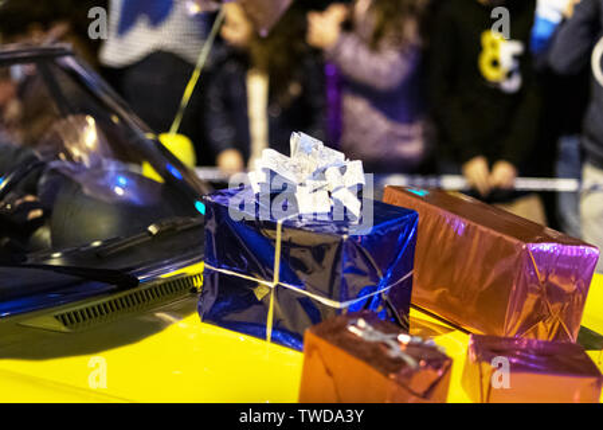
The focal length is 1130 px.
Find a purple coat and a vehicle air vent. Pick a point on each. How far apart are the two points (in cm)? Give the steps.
Purple coat: pixel (380, 100), depth ≈ 372.8 cm
Vehicle air vent: pixel (117, 305), depth ≈ 223.4 cm
Gap in the image plane ≈ 83.9 cm
Depth gap = 372.8 - 223.4 = 149.4 cm
Distance = √(gap in the image plane² + depth gap²) = √(83.9² + 149.4²) = 171.3 cm
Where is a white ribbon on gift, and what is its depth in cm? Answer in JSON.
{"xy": [294, 288], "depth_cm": 205.0}
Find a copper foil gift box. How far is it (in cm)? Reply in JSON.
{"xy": [494, 268], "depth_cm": 210.8}
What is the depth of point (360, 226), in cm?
201.1
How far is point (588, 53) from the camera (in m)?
3.564
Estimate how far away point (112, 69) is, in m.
4.120
